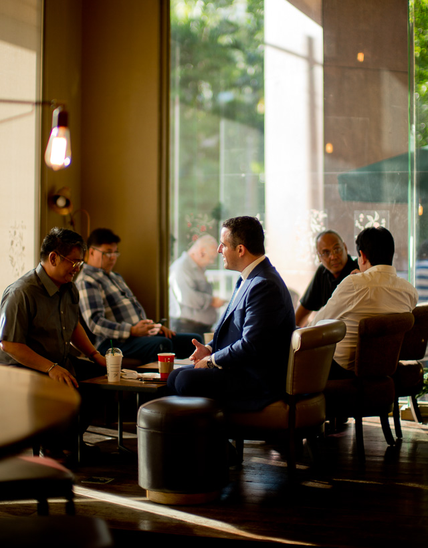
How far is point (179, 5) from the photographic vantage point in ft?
17.5

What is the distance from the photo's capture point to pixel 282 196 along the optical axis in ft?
17.0

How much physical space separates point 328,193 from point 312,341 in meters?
2.45

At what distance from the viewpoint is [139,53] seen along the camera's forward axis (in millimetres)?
5289

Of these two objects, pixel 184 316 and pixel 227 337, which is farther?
pixel 184 316

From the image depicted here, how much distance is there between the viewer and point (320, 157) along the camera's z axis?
512 centimetres

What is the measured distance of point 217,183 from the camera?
17.4ft

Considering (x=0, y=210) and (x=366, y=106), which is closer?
(x=0, y=210)

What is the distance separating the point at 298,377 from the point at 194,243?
259 centimetres

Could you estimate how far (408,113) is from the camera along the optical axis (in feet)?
16.3

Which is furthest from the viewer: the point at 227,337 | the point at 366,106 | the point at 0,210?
the point at 366,106

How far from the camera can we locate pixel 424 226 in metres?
4.90

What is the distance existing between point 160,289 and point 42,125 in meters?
1.67

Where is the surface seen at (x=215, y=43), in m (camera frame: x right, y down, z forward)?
(0.01, -2.04, 5.30)

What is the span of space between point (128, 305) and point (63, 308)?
1.22 metres

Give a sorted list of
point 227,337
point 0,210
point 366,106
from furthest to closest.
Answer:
point 366,106
point 0,210
point 227,337

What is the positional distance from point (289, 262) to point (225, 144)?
3.89 ft

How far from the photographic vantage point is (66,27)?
16.7ft

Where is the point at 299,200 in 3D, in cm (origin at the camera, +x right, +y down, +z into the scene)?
(74, -63, 514)

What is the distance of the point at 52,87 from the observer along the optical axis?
15.8 ft

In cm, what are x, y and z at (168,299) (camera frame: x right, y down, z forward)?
(-40, 22, 532)

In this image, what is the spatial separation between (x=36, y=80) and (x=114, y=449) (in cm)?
282

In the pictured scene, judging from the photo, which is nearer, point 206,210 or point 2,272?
point 2,272
